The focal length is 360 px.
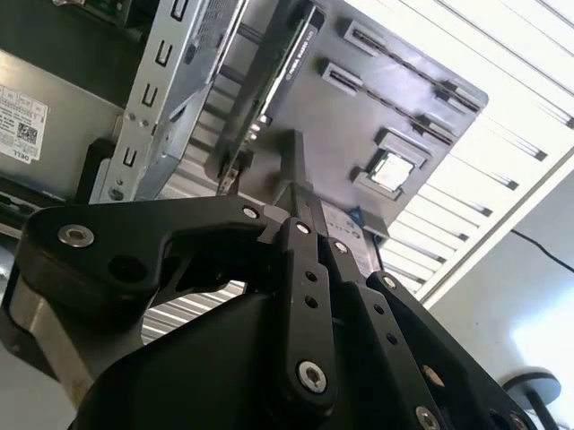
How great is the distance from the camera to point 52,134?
0.667 ft

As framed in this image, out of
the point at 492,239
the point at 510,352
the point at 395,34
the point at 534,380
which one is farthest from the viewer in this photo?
the point at 534,380

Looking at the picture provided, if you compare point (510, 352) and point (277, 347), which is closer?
point (277, 347)

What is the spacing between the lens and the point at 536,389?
6.133 feet

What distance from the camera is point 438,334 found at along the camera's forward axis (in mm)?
98

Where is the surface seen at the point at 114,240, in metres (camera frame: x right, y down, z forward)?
(-0.036, 0.005, 0.074)

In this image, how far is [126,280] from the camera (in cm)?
7.0

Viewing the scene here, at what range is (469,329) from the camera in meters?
1.60

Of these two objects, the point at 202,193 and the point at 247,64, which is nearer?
the point at 247,64

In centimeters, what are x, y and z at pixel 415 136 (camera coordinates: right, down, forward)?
(12.8, -7.7, 34.9)

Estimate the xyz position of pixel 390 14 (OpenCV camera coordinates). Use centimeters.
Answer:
(9.0, -17.2, 30.2)

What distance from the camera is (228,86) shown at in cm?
33.6

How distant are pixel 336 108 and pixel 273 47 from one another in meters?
0.08

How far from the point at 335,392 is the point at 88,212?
0.06 metres

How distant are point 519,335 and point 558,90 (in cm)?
166.4

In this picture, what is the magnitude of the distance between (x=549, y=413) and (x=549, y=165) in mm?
2241

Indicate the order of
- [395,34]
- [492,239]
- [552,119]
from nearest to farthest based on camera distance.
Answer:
[395,34], [552,119], [492,239]

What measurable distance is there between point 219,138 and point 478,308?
5.088ft

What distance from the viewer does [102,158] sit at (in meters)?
0.20

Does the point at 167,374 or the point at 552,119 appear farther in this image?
the point at 552,119

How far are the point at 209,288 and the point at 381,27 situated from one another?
28.9 cm

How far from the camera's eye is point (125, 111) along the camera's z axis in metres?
0.18

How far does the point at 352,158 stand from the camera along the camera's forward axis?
0.36 m
